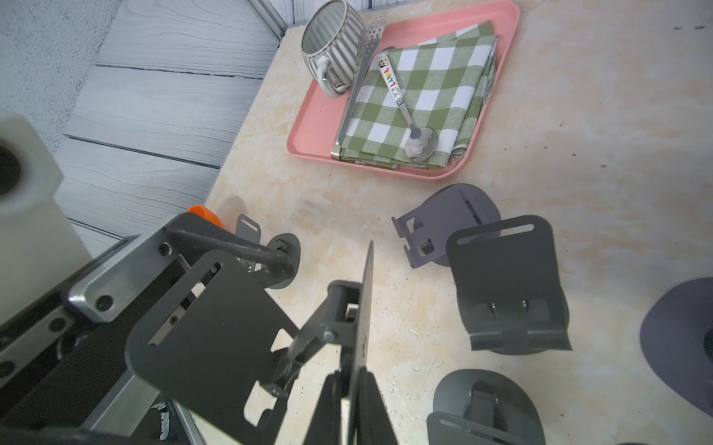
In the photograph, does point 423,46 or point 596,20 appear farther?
point 423,46

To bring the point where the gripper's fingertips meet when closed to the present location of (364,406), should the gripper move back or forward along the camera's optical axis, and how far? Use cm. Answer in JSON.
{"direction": "back", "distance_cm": 2.1}

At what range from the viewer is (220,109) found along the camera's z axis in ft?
1.92

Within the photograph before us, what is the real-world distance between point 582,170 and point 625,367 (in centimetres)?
14.9

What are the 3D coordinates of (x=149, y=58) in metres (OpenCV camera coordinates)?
(-0.388, -0.319, 0.479)

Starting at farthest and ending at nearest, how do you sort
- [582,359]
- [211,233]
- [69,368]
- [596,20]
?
[596,20], [582,359], [211,233], [69,368]

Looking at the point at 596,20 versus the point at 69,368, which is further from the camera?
the point at 596,20

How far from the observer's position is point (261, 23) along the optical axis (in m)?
0.57

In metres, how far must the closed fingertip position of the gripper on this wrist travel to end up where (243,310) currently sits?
0.05

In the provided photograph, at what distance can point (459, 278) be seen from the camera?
0.567 ft

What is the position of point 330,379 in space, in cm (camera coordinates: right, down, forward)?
(-0.7, 4.7, 8.8)

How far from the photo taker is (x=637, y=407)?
170mm

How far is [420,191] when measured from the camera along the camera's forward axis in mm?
296

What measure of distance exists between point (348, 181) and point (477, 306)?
0.24 m

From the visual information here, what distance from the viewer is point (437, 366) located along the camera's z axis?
0.24 metres

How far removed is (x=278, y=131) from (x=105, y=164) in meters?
0.35

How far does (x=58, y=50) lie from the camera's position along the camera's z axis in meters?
0.41

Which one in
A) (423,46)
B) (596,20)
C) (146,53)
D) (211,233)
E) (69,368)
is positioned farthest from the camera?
(146,53)

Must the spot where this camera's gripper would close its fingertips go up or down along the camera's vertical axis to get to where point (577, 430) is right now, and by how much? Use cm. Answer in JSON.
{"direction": "down", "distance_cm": 8.1}

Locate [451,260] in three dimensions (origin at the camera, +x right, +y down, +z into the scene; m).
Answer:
(0.068, 0.016, 0.170)

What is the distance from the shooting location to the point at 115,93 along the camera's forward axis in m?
0.47

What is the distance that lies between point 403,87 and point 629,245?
0.28m

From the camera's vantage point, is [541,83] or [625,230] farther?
[541,83]

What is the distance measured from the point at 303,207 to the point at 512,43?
0.33 meters

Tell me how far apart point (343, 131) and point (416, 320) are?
0.831 feet

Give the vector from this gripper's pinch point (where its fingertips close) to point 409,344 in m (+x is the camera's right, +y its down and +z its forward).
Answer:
(0.059, 0.054, 0.164)

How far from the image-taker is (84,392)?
0.349ft
